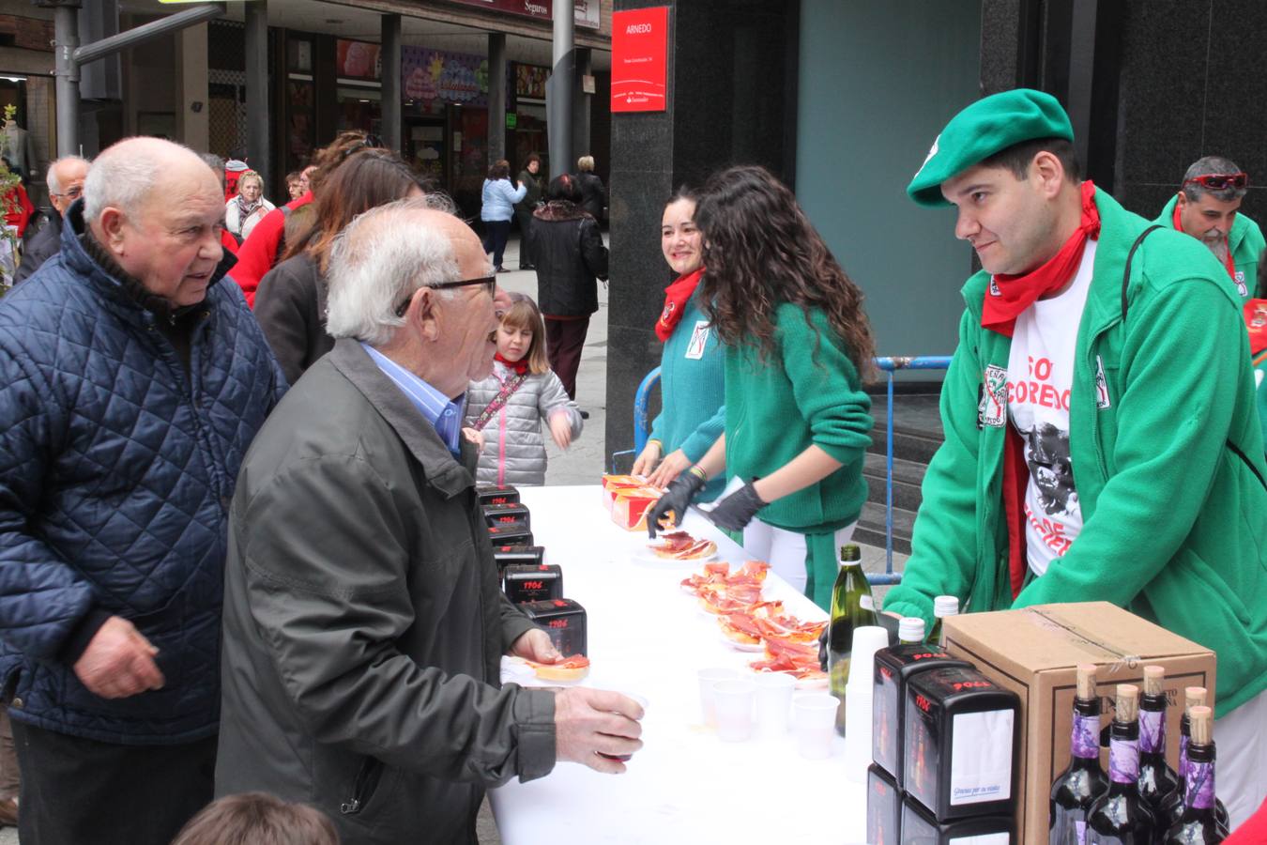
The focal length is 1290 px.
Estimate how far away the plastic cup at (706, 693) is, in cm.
264.6
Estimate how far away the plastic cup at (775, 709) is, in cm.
258.4
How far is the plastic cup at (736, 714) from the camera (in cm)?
255.3
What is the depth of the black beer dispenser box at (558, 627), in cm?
293.0
